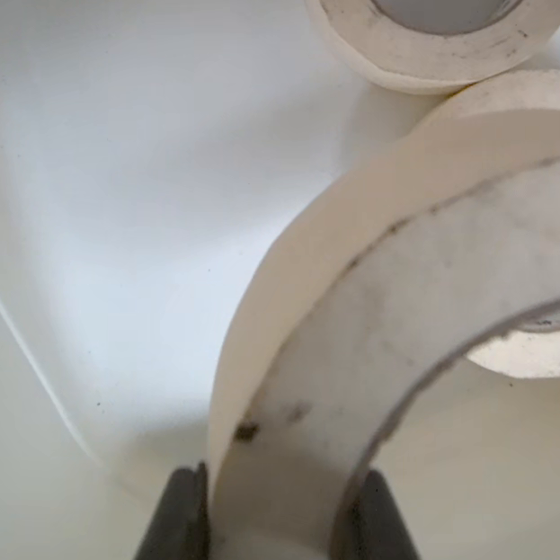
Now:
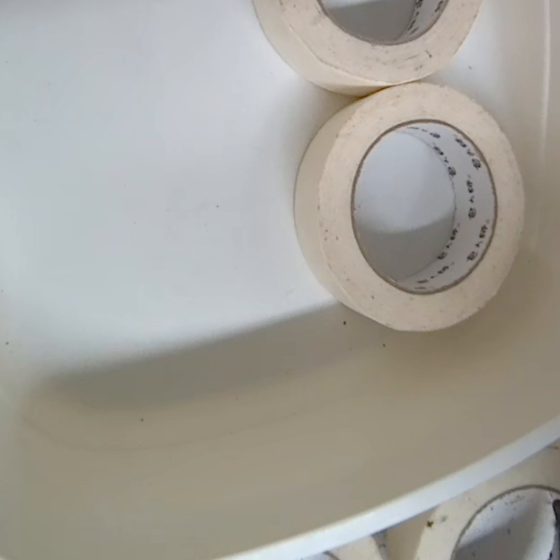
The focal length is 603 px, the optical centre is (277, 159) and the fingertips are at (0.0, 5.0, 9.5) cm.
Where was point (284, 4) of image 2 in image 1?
[330, 12]
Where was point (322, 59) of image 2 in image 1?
[383, 67]
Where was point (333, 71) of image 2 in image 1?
[400, 77]
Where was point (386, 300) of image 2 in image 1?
[500, 345]
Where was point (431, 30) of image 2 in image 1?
[524, 2]
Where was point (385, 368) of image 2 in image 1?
[509, 411]
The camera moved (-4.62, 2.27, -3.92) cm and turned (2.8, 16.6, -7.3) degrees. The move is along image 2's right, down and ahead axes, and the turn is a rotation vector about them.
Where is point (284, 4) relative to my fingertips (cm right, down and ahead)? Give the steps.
In image 1: (330, 12)
Lens distortion: small
Without the rotation = (330, 12) rotated by (-2.8, -16.6, 7.3) degrees = (171, 38)
Shift in x = 171 - 284 = -113 px
Pixels from centre = 171 - 277 = -106 px
Depth = (focal length × move right - pixels from centre × move ahead) / shift = (603 × (-4.62) - (-106) × (-3.92)) / (-113) = (-2785.86 - 415.52) / (-113) = -3201.38 / (-113) = 28.3 cm
Right of the camera ≈ 0.3 cm
Down from the camera ≈ -6.8 cm
Offset = (right, down, depth) - fingertips = (0.3, -6.8, 28.3) - (0.0, 5.0, 9.5) = (0.3, -11.8, 18.8) cm
Would closing now pinch that exact spot? no
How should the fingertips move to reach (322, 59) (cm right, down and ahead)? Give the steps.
In image 1: (383, 67)
Lens distortion: small
Without the rotation = (383, 67) rotated by (-2.8, -16.6, 7.3) degrees = (216, 101)
Shift in x = 216 - 322 = -106 px
Pixels from centre = 216 - 277 = -61 px
Depth = (focal length × move right - pixels from centre × move ahead) / shift = (603 × (-4.62) - (-61) × (-3.92)) / (-106) = (-2785.86 - 239.12) / (-106) = -3024.98 / (-106) = 28.5 cm
Right of the camera ≈ 2.1 cm
Down from the camera ≈ -4.4 cm
Offset = (right, down, depth) - fingertips = (2.1, -4.4, 28.5) - (0.0, 5.0, 9.5) = (2.1, -9.4, 19.0) cm
Would closing now pinch that exact spot? no
